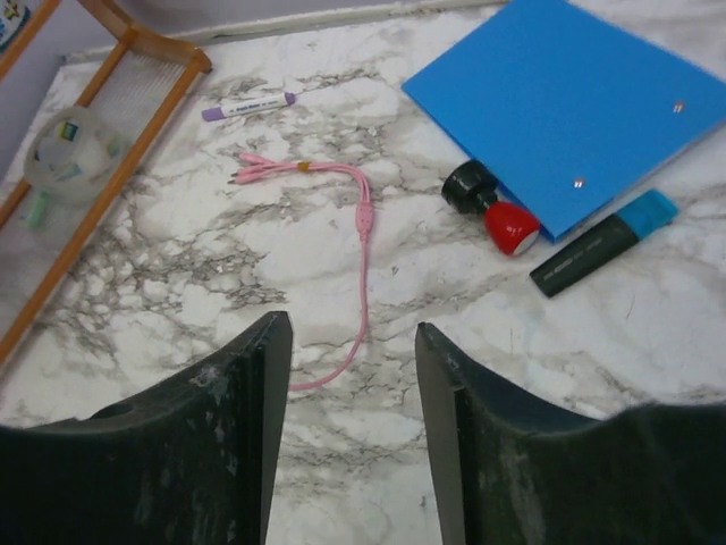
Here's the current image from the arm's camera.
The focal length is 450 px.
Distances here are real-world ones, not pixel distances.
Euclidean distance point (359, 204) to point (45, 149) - 17 inches.
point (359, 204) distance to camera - 16 inches.
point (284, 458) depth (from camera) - 14 inches.
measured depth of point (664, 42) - 14 inches.
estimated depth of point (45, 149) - 21 inches.
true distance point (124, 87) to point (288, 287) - 17 inches.
